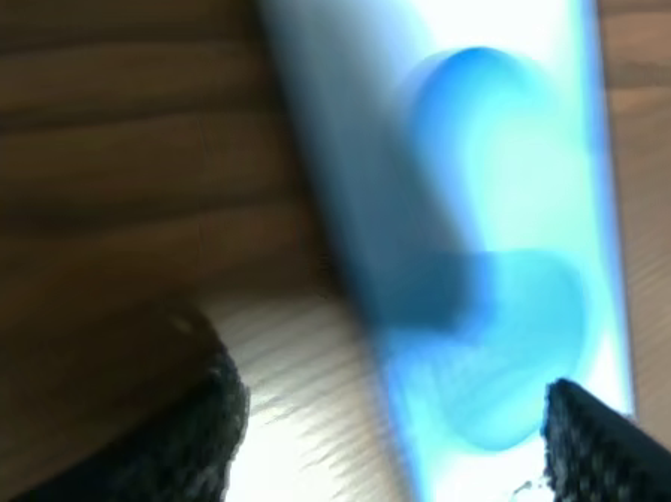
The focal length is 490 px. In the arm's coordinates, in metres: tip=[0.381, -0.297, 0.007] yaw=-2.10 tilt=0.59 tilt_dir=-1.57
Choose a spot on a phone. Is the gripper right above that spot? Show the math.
Phone: pixel (440, 54)
Spot straight below the gripper: (348, 369)
Error right in the picture ≈ 0.019 m
Error up in the picture ≈ 0.069 m
Picture right, in the arm's axes = (cos(yaw), sin(yaw)) = (cos(-2.10), sin(-2.10)) = (-0.505, -0.863)
Picture up, in the arm's axes = (-sin(yaw), cos(yaw)) = (0.863, -0.505)
Move = error right · picture right + error up · picture up = 0.019 · (-0.505, -0.863) + 0.069 · (0.863, -0.505) = (0.050, -0.051) m
Goal = tip + move = (0.381, -0.297) + (0.050, -0.051) = (0.431, -0.348) m
Length of the move = √(0.050² + (-0.051)²) = 0.071 m
Lined up (within 0.02 m)? 0.071 ≥ 0.02, so no
